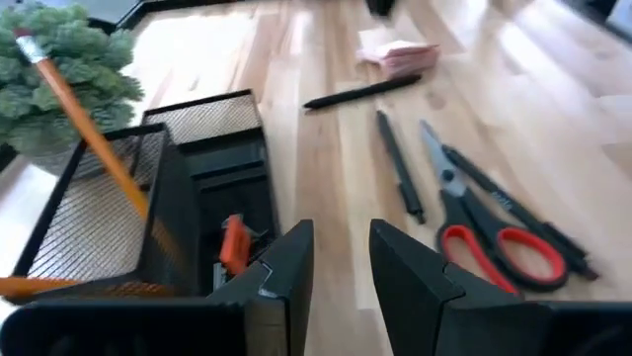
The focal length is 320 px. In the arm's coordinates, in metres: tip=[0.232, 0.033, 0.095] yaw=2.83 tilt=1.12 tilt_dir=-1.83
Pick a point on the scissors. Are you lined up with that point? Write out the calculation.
Scissors: pixel (472, 225)
Going straight down, the gripper lands at: (356, 345)
Gap right in the image ≈ 0.092 m
Gap up in the image ≈ 0.077 m
Image right, in the arm's axes = (cos(yaw), sin(yaw)) = (cos(2.83), sin(2.83)) = (-0.952, 0.307)
Image up, in the arm's axes = (-sin(yaw), cos(yaw)) = (-0.307, -0.952)
Move = gap right * image right + gap up * image up = 0.092 * (-0.952, 0.307) + 0.077 * (-0.307, -0.952) = (-0.111, -0.045) m
New position = tip + move = (0.232, 0.033) + (-0.111, -0.045) = (0.121, -0.012) m
Distance to move = sqrt((-0.111)^2 + (-0.045)^2) = 0.120 m
Lined up (within 0.02 m)? 0.120 >= 0.02, so no
